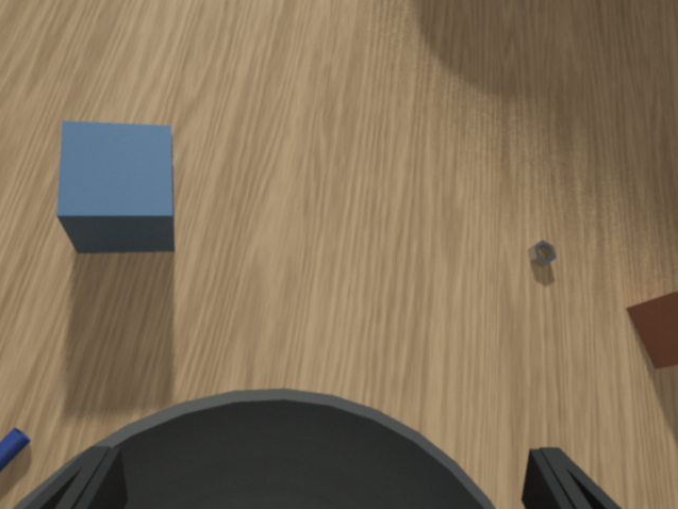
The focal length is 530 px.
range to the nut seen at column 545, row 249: 0.230m
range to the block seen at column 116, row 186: 0.159m
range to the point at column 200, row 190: 0.200m
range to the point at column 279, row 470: 0.161m
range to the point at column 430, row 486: 0.156m
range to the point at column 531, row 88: 0.265m
